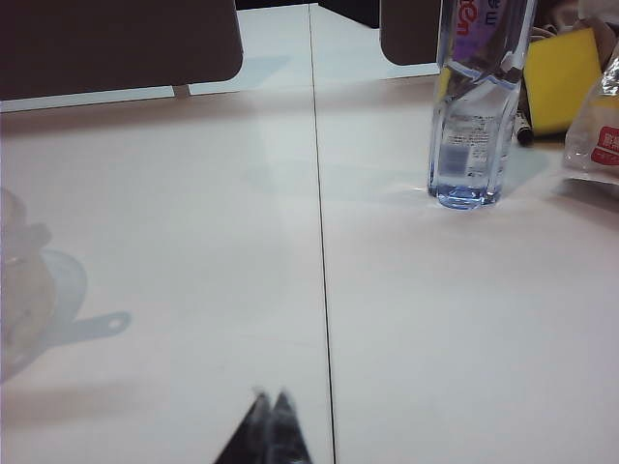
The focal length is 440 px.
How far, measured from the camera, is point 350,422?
0.230 m

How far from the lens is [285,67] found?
0.775 metres

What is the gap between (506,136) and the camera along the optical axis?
0.348 m

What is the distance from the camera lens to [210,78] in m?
0.633

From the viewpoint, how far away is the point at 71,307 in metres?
0.315

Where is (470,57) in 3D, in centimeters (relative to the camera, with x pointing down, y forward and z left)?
(-12.2, 31.2, -11.0)

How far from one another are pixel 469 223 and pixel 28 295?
1.076ft

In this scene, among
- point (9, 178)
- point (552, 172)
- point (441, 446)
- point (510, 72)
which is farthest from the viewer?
point (9, 178)

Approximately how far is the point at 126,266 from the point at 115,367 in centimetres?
10.1

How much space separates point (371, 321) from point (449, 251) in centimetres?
9.4

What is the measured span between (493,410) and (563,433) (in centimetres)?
3.3

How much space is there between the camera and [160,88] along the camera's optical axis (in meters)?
0.685

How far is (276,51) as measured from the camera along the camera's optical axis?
869 mm

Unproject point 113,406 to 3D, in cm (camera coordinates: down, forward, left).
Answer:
(9.8, 24.7, 11.3)

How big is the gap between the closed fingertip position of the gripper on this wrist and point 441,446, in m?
0.157

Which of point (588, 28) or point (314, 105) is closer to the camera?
point (588, 28)

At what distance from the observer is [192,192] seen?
437 mm

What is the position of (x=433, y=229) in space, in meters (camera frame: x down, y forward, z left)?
(-0.001, 0.360, -0.097)

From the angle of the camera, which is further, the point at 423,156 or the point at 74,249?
the point at 423,156

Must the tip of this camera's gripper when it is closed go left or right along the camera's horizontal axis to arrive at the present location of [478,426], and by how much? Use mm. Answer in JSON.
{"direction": "right", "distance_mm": 91}

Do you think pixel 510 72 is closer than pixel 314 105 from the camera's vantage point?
Yes

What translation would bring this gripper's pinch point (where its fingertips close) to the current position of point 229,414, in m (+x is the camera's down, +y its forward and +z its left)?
(0.062, 0.143, 0.037)

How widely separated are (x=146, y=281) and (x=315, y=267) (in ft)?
0.420

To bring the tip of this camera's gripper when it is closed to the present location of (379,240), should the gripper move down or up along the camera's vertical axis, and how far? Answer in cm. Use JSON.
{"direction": "up", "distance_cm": 2.9}

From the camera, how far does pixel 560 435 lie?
21.7 cm

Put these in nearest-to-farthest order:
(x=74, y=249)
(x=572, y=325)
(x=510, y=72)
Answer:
(x=572, y=325), (x=510, y=72), (x=74, y=249)

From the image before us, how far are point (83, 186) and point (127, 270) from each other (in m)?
0.172
